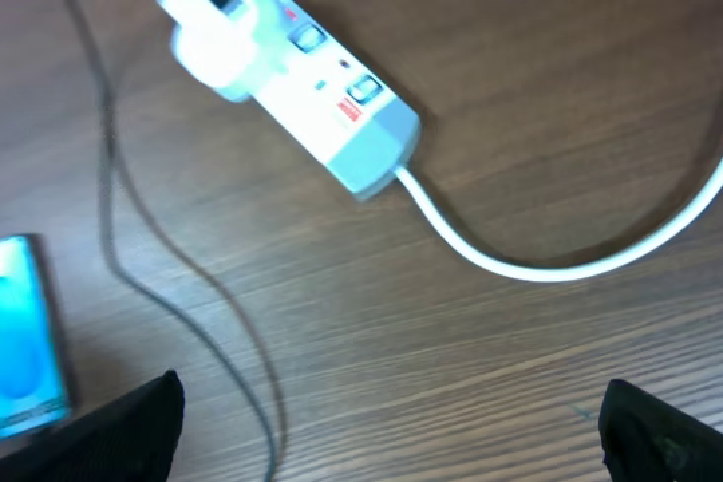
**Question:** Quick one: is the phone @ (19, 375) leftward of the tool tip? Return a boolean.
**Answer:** True

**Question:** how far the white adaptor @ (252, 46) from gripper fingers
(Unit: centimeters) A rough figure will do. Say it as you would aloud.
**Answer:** Twenty-four centimetres.

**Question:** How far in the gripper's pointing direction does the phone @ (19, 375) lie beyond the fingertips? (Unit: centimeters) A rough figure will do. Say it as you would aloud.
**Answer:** Eighteen centimetres.

